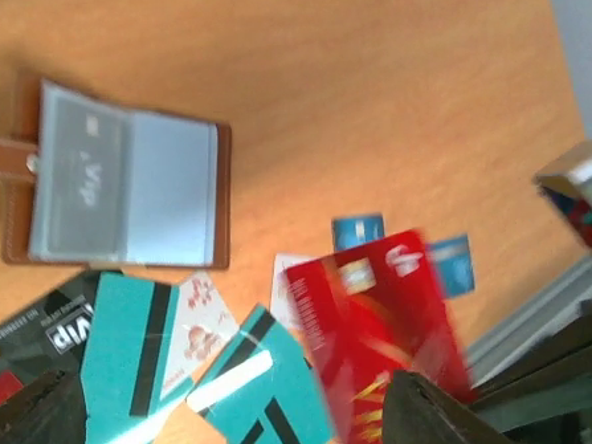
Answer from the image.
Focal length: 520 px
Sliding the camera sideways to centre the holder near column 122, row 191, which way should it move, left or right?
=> left
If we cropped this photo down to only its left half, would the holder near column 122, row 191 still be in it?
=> yes
